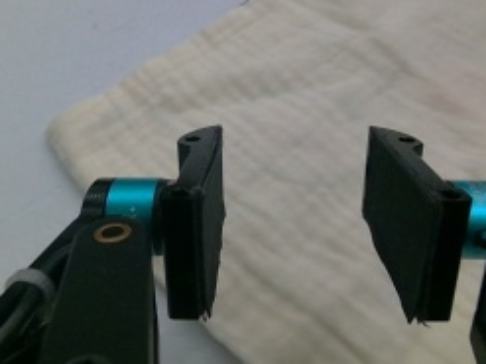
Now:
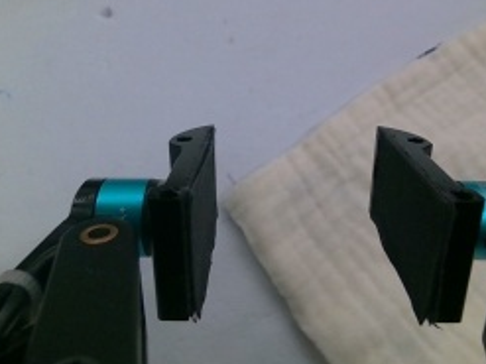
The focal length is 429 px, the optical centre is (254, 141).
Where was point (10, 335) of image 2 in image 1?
on the gripper
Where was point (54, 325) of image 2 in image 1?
on the gripper
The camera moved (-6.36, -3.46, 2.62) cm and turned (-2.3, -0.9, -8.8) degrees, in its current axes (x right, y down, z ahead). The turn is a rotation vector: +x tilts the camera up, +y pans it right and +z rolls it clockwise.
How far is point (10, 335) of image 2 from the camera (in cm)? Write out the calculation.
In image 1: it moves with the camera, so can't triangulate
Depth by eye: about 5.9 cm
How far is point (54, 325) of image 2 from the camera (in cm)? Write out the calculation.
In image 1: it moves with the camera, so can't triangulate
Depth by eye: about 5.1 cm
